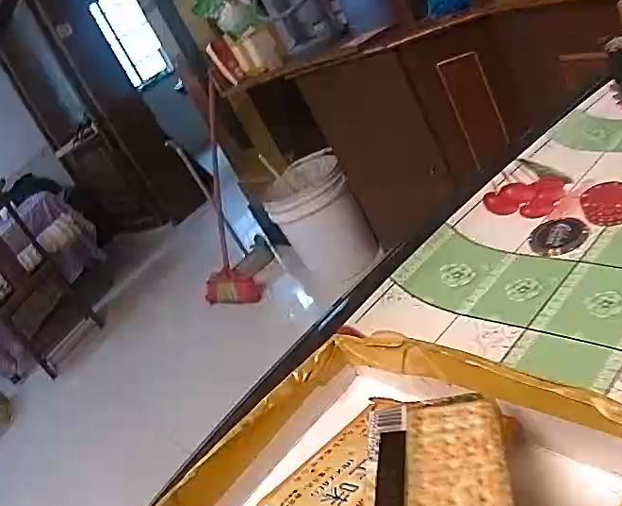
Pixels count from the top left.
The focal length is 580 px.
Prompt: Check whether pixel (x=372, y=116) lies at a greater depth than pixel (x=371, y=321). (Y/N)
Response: Y

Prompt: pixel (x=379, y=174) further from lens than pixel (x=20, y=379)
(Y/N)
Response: N

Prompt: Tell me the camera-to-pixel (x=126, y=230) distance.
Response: Pixel (x=126, y=230) appears at a camera distance of 436 centimeters.

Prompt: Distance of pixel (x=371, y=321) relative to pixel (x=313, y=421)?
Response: In the real scene, pixel (x=313, y=421) and pixel (x=371, y=321) are separated by 7 centimeters, point to point.

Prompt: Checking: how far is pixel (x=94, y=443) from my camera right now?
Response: Seen from the camera, pixel (x=94, y=443) lies at a depth of 207 centimeters.

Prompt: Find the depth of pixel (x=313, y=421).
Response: The distance between the lens and pixel (x=313, y=421) is 30 centimeters.

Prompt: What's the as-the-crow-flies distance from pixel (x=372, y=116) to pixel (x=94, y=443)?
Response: The Euclidean distance from pixel (x=372, y=116) to pixel (x=94, y=443) measures 156 centimeters.

